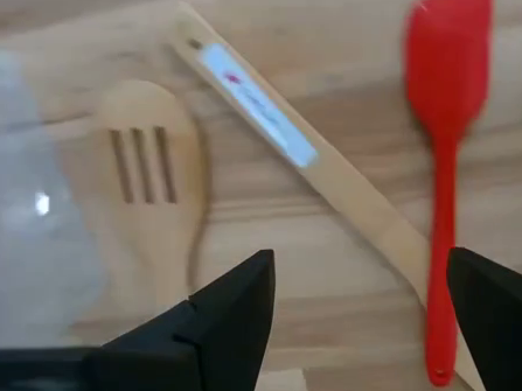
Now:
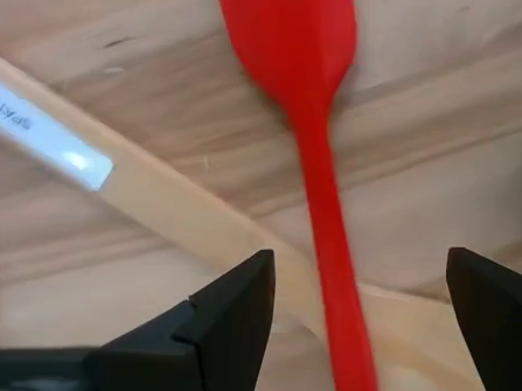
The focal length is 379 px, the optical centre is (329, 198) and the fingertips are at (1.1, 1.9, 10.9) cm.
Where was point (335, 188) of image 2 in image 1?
[453, 190]
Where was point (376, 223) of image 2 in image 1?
[478, 220]
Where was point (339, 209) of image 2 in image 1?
[453, 205]
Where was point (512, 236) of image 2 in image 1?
out of view
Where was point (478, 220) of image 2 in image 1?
out of view
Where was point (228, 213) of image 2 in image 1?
[378, 196]
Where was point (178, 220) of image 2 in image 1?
[347, 195]
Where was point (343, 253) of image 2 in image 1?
[450, 238]
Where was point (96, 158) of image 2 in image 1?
[307, 148]
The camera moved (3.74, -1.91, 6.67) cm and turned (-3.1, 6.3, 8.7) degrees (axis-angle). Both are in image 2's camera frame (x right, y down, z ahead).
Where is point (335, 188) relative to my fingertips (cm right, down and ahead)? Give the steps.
In image 1: (453, 190)
Lens distortion: small
Without the rotation = (453, 190) rotated by (3.1, -6.3, -8.7) degrees = (405, 155)
Disparity in x = 405 - 335 = 70 px
Pixels from centre = 405 - 329 = 76 px
Depth = (focal length × move right - pixels from centre × move ahead) / disparity = (379 × 3.74 - 76 × 6.67) / 70 = (1417.46 - 506.92) / 70 = 910.54 / 70 = 13.0 cm
Right of the camera = (x - centre x) × depth / focal length = (335 - 329) × 13.0 / 379 = 0.2 cm
Down from the camera = (y - centre y) × depth / focal length = (188 - 198) × 13.0 / 379 = -0.3 cm
From the fingertips = (right, down, depth) - fingertips = (0.2, -0.3, 13.0) - (1.1, 1.9, 10.9) = (-0.9, -2.2, 2.1) cm
Would the fingertips close on that exact spot? no
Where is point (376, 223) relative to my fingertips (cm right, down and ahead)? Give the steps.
In image 1: (478, 220)
Lens distortion: small
Without the rotation = (478, 220) rotated by (3.1, -6.3, -8.7) degrees = (432, 180)
Disparity in x = 432 - 376 = 56 px
Pixels from centre = 432 - 329 = 103 px
Depth = (focal length × move right - pixels from centre × move ahead) / disparity = (379 × 3.74 - 103 × 6.67) / 56 = (1417.46 - 687.01) / 56 = 730.45 / 56 = 13.0 cm
Right of the camera = (x - centre x) × depth / focal length = (376 - 329) × 13.0 / 379 = 1.6 cm
Down from the camera = (y - centre y) × depth / focal length = (223 - 198) × 13.0 / 379 = 0.9 cm
From the fingertips = (right, down, depth) - fingertips = (1.6, 0.9, 13.0) - (1.1, 1.9, 10.9) = (0.5, -1.0, 2.1) cm
Would the fingertips close on that exact spot? no
